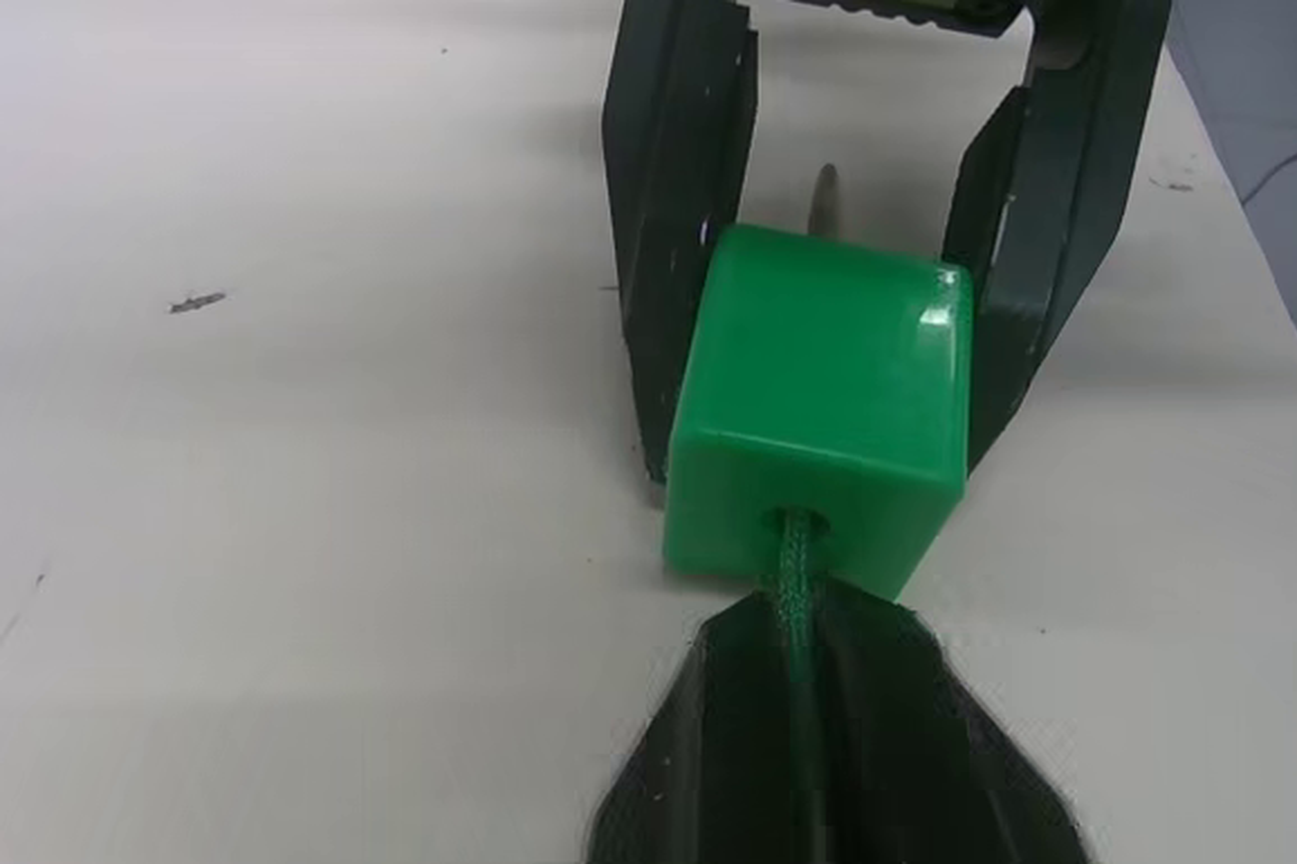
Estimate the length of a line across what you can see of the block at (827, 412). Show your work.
Real size ≈ 3.0 cm
Opposite edges: (680, 394), (965, 430)
Size in the image = √((965 − 680)² + (430 − 394)²) = 287 px
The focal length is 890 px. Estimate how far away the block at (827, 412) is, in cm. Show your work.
Depth = focal length × real size / size in the image = 890 × 3.0 / 287 = 9.3 cm
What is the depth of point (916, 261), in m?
0.098
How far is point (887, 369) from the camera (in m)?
0.095
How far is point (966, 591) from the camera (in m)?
0.113
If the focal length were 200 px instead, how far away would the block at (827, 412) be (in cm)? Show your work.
Depth = focal length × real size / size in the image = 200 × 3.0 / 287 = 2.1 cm
